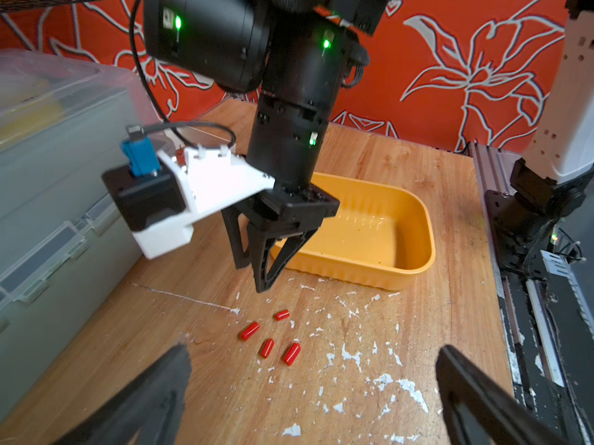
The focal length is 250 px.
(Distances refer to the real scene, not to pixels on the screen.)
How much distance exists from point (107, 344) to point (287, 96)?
0.336 meters

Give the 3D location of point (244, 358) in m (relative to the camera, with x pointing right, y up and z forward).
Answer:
(-0.060, -0.149, 0.302)

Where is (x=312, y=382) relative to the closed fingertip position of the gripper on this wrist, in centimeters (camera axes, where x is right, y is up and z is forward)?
(1.3, -12.2, 19.0)

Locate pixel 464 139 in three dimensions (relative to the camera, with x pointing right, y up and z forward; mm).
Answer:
(462, 214, 659)

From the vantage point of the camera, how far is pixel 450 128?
657 millimetres

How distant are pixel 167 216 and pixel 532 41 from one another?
75.8 centimetres

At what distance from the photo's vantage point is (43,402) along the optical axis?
27.3cm

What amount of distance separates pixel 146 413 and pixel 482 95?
2.596ft

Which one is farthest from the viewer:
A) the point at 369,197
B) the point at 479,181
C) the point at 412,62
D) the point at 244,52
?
the point at 412,62

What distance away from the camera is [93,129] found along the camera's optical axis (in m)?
0.288

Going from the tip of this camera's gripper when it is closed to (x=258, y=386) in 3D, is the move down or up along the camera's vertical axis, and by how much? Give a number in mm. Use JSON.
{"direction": "down", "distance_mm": 122}

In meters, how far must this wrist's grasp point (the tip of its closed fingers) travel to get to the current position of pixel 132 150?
0.117

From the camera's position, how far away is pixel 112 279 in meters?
0.339

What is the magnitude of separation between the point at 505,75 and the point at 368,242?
1.698 ft

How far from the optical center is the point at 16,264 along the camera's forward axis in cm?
22.6

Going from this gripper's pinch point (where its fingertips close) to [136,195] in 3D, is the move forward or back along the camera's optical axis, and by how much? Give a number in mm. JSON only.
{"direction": "forward", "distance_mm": 27}

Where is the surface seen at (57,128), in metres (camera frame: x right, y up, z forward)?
(-0.235, 0.088, 0.256)

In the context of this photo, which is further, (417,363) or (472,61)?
(472,61)

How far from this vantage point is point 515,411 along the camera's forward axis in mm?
62

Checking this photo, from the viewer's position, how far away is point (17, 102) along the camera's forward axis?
9.04 inches

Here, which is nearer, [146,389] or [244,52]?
[146,389]

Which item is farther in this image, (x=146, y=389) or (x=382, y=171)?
(x=382, y=171)

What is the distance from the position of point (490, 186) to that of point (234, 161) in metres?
0.599

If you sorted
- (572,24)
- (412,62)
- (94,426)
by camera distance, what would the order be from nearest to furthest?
1. (94,426)
2. (572,24)
3. (412,62)

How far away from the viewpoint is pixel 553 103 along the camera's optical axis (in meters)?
0.307

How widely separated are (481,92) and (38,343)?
2.880ft

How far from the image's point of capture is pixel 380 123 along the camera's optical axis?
0.711 metres
